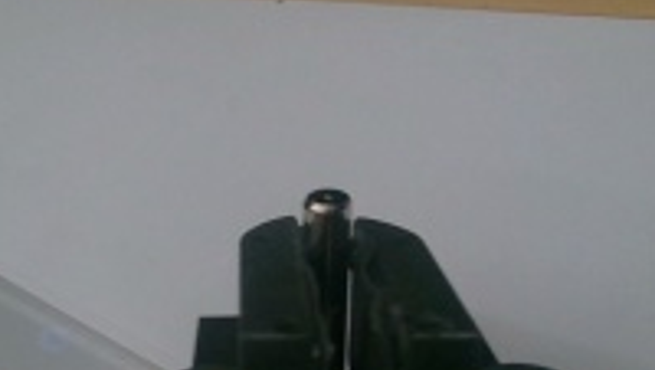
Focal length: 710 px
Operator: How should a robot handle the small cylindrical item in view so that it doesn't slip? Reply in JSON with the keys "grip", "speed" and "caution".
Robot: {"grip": "firm and centred on the sides", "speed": "slow", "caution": "keep it aligned, as a smooth round surface can roll or slip"}
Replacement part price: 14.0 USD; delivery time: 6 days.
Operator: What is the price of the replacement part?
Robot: The replacement part costs 14.0 USD.
Operator: How far into the scene is the spot at pixel column 463, row 273, counting from the camera (m)?
Robot: 0.161
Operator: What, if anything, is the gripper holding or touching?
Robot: A slim, shiny metal pin appears to be held between its two jaws.
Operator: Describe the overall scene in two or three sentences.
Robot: Dark gripper jaws reach up from the bottom of the view, with a shiny metallic cylinder between them. Behind them is a plain, pale grey surface, with a tan strip along the top edge. The image is somewhat blurry and dimly lit.
Operator: Please compare the upright metal pin at column 325, row 224 and the spot at pixel column 40, row 112 and say which is nearer to the camera.
Robot: upright metal pin at column 325, row 224
Operator: The spot at pixel column 499, row 319 — depth (m)?
Robot: 0.150
Operator: Check if the spot at pixel column 293, row 361 is closer to camera than the spot at pixel column 430, row 116. Reply YES or NO.
Robot: YES
